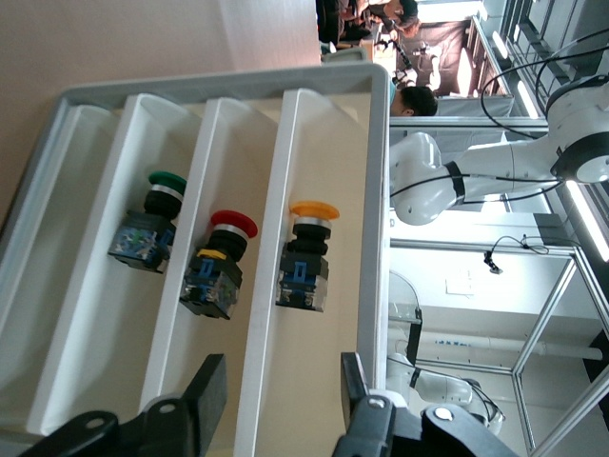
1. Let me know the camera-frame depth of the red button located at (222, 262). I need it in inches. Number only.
10.5
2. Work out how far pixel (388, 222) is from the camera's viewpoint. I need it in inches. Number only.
9.6
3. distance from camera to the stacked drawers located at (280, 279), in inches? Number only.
can't see any stacked drawers
